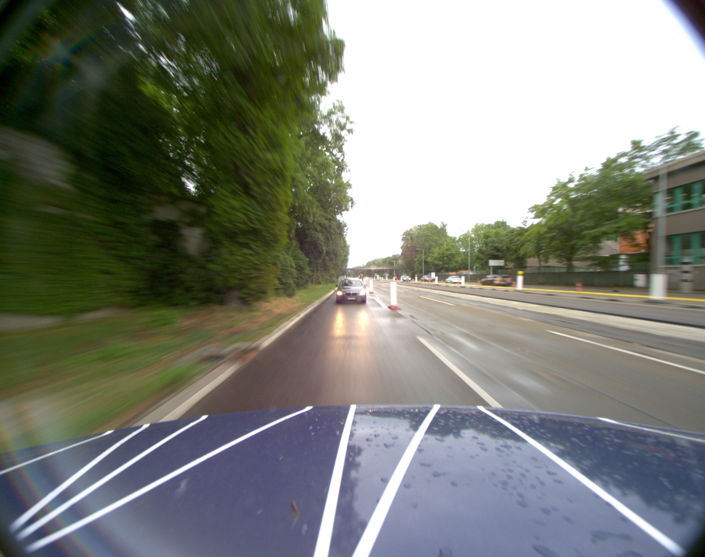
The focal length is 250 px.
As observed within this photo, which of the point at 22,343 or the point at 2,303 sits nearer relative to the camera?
the point at 22,343

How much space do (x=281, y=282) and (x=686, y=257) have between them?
27.6m

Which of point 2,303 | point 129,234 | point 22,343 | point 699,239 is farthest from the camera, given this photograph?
point 699,239

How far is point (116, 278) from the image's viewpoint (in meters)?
6.89

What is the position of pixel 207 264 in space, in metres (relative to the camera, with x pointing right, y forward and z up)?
(-5.85, 9.87, 0.68)

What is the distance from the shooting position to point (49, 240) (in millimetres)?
5497

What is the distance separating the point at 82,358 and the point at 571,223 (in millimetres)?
39620

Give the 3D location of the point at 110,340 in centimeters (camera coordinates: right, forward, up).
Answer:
(-498, 506, -121)

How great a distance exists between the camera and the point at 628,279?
2400 centimetres

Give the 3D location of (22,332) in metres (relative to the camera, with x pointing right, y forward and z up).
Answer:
(-7.10, 5.31, -1.09)

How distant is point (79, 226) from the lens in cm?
597

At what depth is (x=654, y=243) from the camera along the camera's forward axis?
21.6m

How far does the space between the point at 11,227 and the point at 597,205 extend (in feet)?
123

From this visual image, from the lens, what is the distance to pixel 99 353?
4.14 meters

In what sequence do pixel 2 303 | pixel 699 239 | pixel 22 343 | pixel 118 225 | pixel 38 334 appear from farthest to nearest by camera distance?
pixel 699 239 > pixel 118 225 > pixel 38 334 > pixel 2 303 > pixel 22 343

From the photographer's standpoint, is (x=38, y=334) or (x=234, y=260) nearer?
(x=38, y=334)

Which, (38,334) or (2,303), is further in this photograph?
(38,334)

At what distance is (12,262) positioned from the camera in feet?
16.7

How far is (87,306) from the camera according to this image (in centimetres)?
623

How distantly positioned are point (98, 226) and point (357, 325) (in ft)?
25.0

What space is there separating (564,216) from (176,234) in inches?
1344

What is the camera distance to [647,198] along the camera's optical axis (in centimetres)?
2248

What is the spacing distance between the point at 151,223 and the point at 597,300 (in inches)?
695
